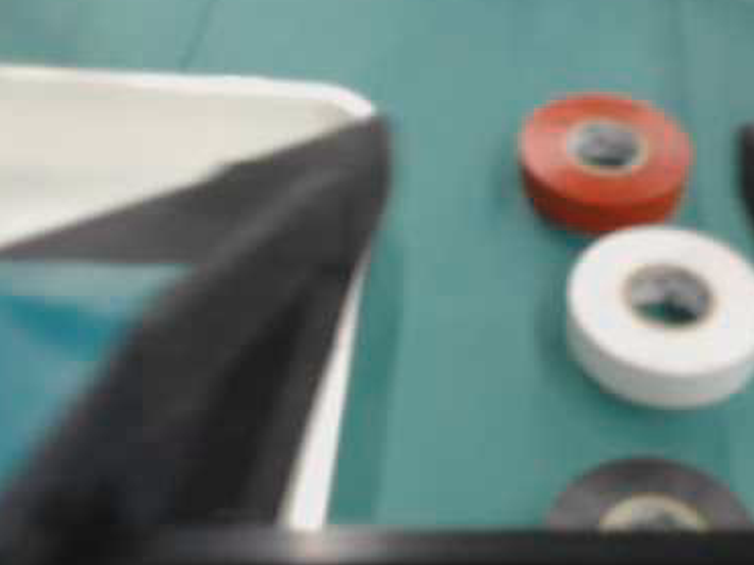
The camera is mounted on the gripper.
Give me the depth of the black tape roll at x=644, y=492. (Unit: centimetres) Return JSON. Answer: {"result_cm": 41.5}
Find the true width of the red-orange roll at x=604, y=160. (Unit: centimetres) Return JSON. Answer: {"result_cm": 7.3}
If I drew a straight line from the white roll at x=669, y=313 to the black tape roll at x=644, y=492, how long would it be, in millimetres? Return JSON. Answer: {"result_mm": 101}
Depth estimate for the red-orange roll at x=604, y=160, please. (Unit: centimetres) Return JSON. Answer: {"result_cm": 55.9}
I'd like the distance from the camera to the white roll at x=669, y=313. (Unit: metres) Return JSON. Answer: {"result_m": 0.505}
